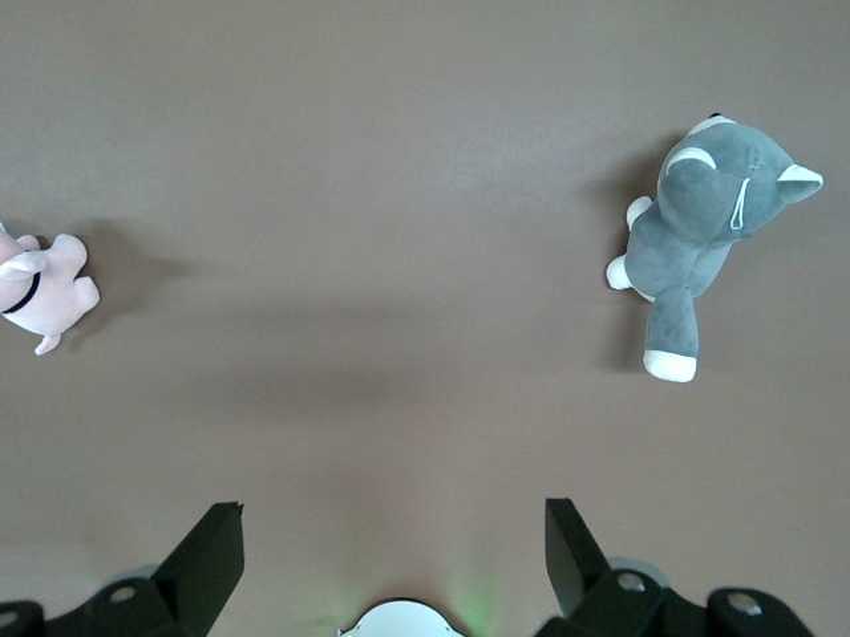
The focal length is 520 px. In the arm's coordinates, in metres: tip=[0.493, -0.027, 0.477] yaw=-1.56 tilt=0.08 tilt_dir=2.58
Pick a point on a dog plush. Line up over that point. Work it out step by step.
Dog plush: pixel (727, 179)
Spot straight below the gripper: (431, 298)
Gap right in the picture ≈ 0.271 m
Gap up in the picture ≈ 0.128 m
Picture right, in the arm's axes = (cos(yaw), sin(yaw)) = (cos(-1.56), sin(-1.56)) = (0.011, -1.000)
Picture up, in the arm's axes = (-sin(yaw), cos(yaw)) = (1.000, 0.011)
Move = gap right × picture right + gap up × picture up = 0.271 × (0.011, -1.000) + 0.128 × (1.000, 0.011) = (0.131, -0.270) m
Goal = tip + move = (0.493, -0.027) + (0.131, -0.270) = (0.624, -0.297) m
Distance to move = √(0.131² + (-0.270)²) = 0.300 m
Lined up already (within 0.02 m)? 0.300 ≥ 0.02, so no
